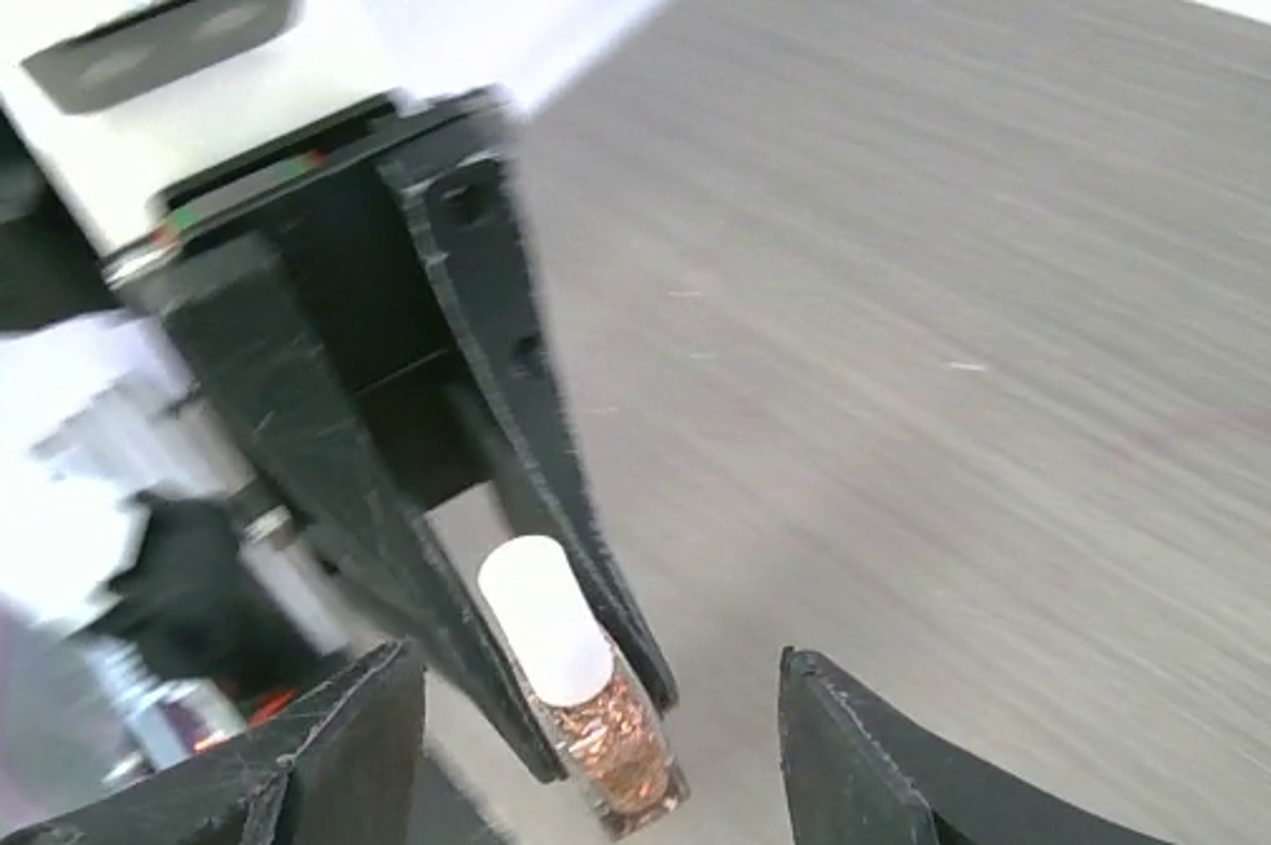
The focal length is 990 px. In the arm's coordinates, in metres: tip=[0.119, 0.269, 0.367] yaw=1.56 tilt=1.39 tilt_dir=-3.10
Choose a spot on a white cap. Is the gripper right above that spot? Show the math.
White cap: at (542, 622)
Going straight down, the gripper lands at: (679, 777)
Gap right in the picture ≈ -0.011 m
Gap up in the picture ≈ 0.012 m
Picture right, in the arm's axes = (cos(yaw), sin(yaw)) = (cos(1.56), sin(1.56)) = (0.011, 1.000)
Picture up, in the arm's axes = (-sin(yaw), cos(yaw)) = (-1.000, 0.011)
Move = gap right · picture right + gap up · picture up = -0.011 · (0.011, 1.000) + 0.012 · (-1.000, 0.011) = (-0.012, -0.011) m
Goal = tip + move = (0.119, 0.269) + (-0.012, -0.011) = (0.107, 0.258) m
Length of the move = √((-0.012)² + (-0.011)²) = 0.016 m
Lined up (within 0.02 m)? 0.016 < 0.02, so yes
